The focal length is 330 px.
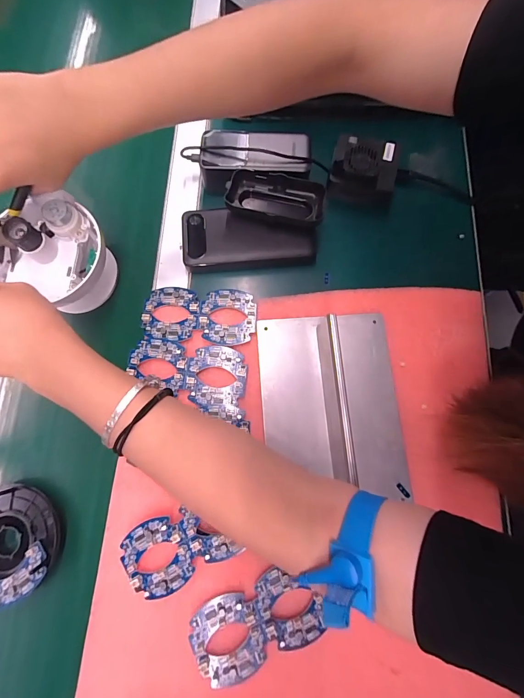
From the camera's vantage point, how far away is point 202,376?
1.201 feet

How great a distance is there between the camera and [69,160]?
25.6cm

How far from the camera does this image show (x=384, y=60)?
9.14 inches

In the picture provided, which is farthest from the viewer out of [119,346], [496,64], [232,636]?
[496,64]

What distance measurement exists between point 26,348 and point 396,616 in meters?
0.280

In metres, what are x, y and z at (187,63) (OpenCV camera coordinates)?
(-0.054, -0.210, 0.229)

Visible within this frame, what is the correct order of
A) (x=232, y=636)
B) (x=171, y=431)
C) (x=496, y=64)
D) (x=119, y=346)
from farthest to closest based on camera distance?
(x=496, y=64) → (x=119, y=346) → (x=232, y=636) → (x=171, y=431)

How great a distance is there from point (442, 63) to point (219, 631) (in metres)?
0.492

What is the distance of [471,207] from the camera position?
42.3 cm

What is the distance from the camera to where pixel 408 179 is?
419 mm

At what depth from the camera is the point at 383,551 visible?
19.1cm

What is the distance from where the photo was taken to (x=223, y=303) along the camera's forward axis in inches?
14.84

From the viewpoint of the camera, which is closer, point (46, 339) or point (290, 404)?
point (46, 339)

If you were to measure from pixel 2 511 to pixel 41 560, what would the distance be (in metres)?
0.067

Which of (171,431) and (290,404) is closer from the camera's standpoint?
(171,431)

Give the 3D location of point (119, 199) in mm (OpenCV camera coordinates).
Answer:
(-172, -181, 382)

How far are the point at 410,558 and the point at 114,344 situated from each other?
377 millimetres

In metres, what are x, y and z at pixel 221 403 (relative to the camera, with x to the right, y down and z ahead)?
(-0.044, 0.057, 0.355)

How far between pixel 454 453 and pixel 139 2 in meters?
0.832

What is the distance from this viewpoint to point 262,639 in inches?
12.46

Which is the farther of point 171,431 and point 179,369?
point 179,369

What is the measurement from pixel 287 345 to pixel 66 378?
0.216 metres

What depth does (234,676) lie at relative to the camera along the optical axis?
310mm
